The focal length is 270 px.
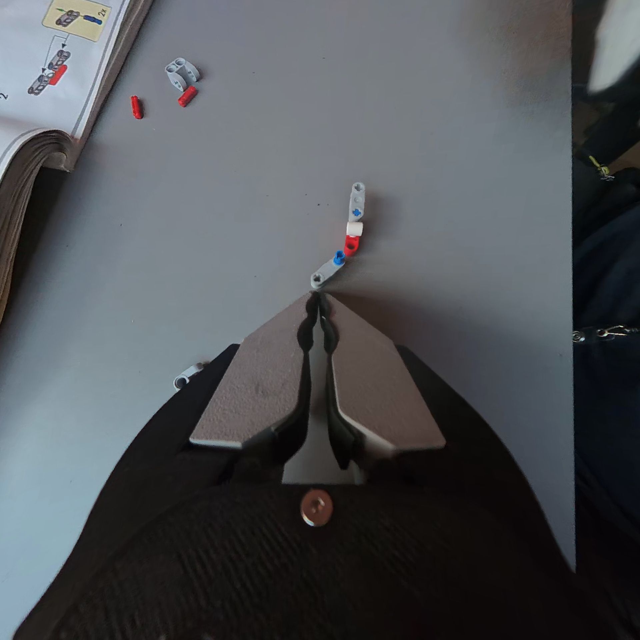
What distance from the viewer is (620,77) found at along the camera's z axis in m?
0.08

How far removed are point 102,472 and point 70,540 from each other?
0.098 feet

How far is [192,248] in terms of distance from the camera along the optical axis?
159 millimetres

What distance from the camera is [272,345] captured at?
0.10m

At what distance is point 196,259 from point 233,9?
20.1cm

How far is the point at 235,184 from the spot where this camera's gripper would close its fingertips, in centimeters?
8.9

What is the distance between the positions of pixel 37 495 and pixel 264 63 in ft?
0.95

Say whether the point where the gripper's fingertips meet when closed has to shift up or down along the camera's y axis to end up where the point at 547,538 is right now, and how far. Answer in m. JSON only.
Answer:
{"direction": "down", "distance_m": 0.055}

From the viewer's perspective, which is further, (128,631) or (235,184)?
(235,184)

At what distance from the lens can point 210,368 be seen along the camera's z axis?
0.09 meters

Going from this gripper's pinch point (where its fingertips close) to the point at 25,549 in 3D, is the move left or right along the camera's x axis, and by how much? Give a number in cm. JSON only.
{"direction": "left", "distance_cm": 13.4}

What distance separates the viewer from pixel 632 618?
8.70 inches

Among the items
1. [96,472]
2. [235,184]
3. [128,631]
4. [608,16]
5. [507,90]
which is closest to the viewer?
[128,631]

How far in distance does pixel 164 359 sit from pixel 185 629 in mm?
127

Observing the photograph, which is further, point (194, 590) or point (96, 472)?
point (96, 472)

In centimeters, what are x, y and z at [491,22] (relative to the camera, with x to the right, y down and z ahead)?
(13.2, -22.9, 20.6)

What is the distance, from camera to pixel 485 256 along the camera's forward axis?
164 mm

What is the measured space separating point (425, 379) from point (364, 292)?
0.271 feet

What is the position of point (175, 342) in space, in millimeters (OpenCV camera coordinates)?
(-79, 12, 146)

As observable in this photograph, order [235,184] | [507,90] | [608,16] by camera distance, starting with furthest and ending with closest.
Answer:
[507,90] → [235,184] → [608,16]

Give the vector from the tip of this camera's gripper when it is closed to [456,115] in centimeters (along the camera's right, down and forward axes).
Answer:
(9.5, -12.7, 3.4)

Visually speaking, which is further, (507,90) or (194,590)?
(507,90)

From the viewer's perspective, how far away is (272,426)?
68mm

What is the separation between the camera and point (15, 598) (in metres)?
0.12

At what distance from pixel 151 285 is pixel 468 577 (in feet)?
0.57

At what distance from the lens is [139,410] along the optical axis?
0.452ft

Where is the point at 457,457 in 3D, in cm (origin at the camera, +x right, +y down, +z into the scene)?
(3.2, 3.2, 6.2)
